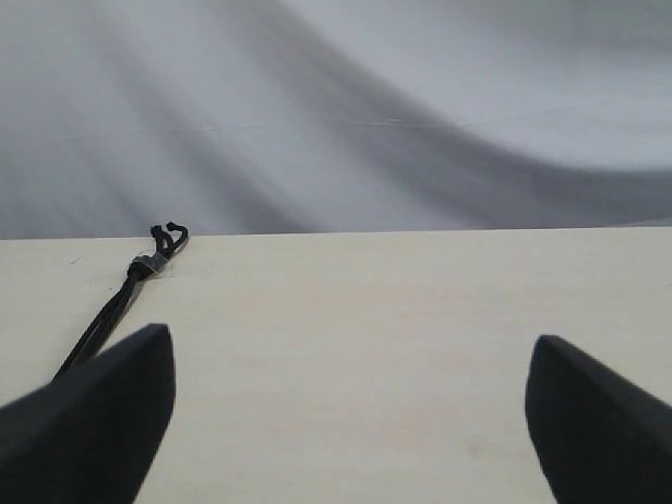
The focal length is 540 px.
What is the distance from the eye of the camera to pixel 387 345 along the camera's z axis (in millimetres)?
486

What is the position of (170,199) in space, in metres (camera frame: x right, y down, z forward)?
(-0.324, -0.104, 1.056)

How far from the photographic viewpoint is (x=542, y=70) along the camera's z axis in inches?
33.28

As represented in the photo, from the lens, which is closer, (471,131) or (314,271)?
(314,271)

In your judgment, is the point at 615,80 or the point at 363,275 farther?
the point at 615,80

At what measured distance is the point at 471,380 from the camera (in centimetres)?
43.6

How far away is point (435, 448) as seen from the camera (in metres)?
0.37

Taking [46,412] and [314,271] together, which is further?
[314,271]

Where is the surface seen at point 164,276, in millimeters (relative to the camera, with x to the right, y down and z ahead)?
(-206, 29, 648)

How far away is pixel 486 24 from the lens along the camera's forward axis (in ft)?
2.70

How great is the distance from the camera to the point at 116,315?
56.3 cm

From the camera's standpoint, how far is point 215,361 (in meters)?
0.48

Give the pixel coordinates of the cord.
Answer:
(111,313)

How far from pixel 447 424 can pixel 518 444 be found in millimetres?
49

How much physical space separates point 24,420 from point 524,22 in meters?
0.89

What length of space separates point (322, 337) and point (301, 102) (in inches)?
21.02

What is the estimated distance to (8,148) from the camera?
3.443 feet

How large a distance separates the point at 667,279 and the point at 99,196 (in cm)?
97.2
